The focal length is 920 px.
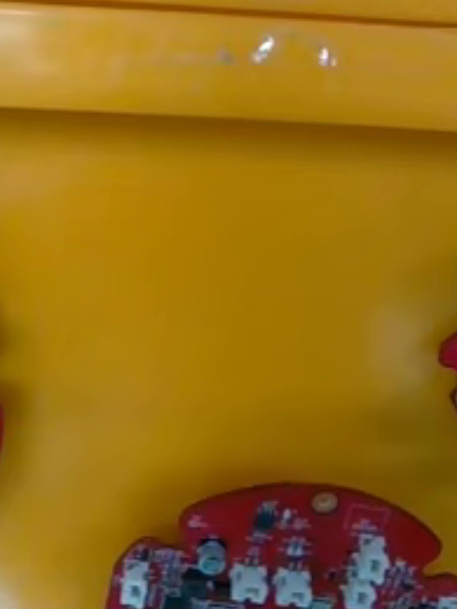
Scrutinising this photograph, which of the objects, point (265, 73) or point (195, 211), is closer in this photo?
point (265, 73)

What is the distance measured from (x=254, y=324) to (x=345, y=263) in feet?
0.08

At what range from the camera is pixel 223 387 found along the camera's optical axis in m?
0.22

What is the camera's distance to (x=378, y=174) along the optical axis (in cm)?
21.3

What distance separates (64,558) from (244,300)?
8.3 centimetres

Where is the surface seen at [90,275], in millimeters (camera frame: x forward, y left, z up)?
(211, 32, 7)

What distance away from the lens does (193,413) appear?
22.6 cm

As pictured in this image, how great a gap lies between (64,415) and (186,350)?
0.03 meters

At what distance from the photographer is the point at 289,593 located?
22.3 cm

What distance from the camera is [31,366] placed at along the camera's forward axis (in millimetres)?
217

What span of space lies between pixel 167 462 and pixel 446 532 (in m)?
0.08

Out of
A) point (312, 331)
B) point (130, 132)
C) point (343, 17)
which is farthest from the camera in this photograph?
point (312, 331)

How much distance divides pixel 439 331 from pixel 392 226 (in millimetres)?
30

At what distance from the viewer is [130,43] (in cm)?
13.4

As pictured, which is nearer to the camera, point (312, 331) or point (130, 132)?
point (130, 132)

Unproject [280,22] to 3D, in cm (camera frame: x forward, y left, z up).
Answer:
(13.6, -0.7, 4.1)

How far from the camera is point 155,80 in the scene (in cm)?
13.7

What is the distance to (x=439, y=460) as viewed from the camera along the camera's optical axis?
0.24 m

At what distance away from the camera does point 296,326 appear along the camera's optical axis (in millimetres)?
222

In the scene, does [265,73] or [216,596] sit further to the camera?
[216,596]

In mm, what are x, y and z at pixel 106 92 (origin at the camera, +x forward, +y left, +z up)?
(136, 18, 32)

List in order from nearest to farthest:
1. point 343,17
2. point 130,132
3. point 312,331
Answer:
point 343,17
point 130,132
point 312,331
